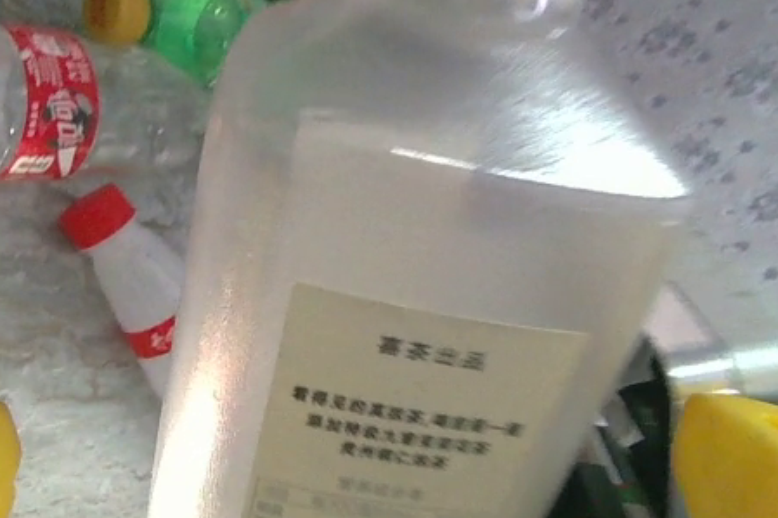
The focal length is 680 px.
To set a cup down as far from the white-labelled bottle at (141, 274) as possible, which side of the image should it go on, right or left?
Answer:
right
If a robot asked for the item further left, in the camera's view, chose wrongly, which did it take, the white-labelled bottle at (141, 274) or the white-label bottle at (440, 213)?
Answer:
the white-label bottle
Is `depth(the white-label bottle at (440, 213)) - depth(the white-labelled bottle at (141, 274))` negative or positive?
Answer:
negative
